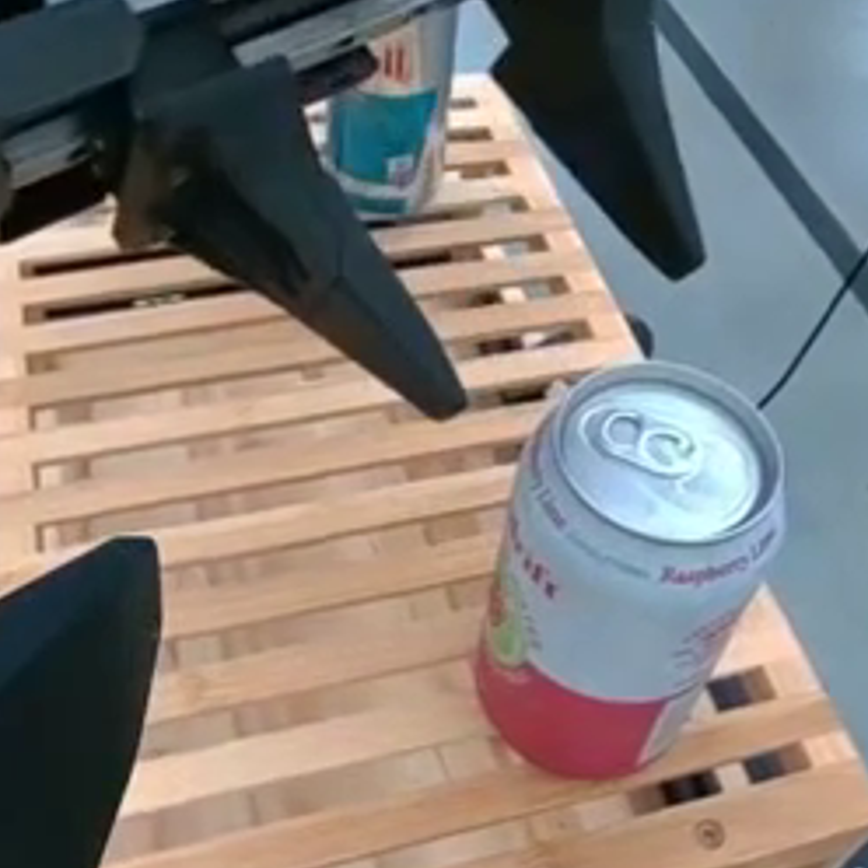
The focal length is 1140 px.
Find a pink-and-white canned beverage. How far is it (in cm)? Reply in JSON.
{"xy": [642, 512], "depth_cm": 26.1}
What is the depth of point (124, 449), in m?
0.408
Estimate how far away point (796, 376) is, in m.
1.861
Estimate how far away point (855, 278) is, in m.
2.002
